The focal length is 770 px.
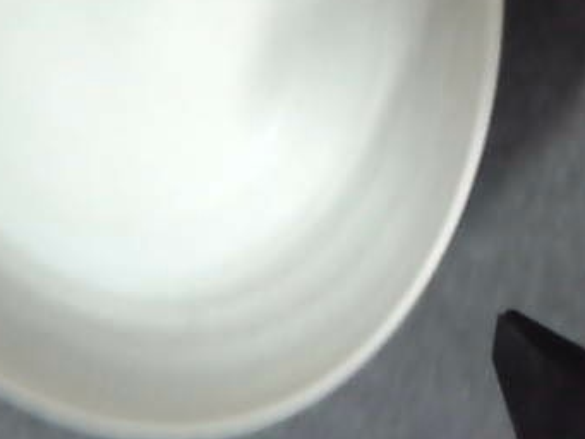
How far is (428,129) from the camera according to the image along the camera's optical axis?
0.166 m

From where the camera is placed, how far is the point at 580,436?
0.345 ft

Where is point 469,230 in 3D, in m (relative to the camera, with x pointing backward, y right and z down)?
(-0.174, 0.038, 0.002)

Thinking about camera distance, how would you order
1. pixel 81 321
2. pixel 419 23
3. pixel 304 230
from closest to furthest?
pixel 419 23, pixel 304 230, pixel 81 321

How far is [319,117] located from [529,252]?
5.3 centimetres

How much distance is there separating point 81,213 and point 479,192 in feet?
0.339

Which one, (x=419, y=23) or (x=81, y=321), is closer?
(x=419, y=23)

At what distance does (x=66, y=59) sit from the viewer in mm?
187

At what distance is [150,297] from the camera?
0.205 m

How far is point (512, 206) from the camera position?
0.168m

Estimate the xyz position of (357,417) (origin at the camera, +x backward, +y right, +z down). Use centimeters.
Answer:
(-20.6, 1.6, 5.0)

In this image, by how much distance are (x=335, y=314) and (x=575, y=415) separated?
0.235 feet

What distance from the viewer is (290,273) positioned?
0.185m

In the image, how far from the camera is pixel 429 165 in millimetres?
164

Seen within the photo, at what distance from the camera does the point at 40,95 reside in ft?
0.634

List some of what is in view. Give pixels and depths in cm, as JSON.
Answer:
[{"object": "white plate", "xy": [129, 52], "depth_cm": 18.3}]

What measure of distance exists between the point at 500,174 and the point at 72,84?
0.104 meters

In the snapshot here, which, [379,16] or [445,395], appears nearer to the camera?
[379,16]
